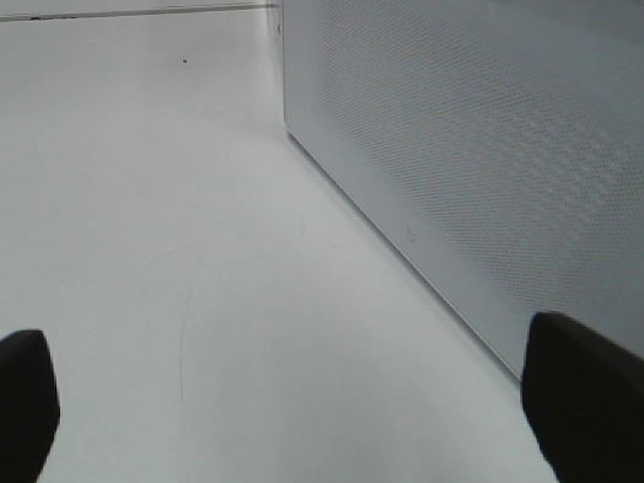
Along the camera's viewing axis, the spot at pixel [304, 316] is 418mm out.
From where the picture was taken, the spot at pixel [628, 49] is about 232mm away.
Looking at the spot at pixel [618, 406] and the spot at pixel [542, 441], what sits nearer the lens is the spot at pixel [618, 406].
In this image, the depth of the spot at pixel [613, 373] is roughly 97mm.
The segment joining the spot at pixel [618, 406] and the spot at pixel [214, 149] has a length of 465mm.
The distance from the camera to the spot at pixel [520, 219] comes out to 321mm.
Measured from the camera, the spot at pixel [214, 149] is 526mm away.
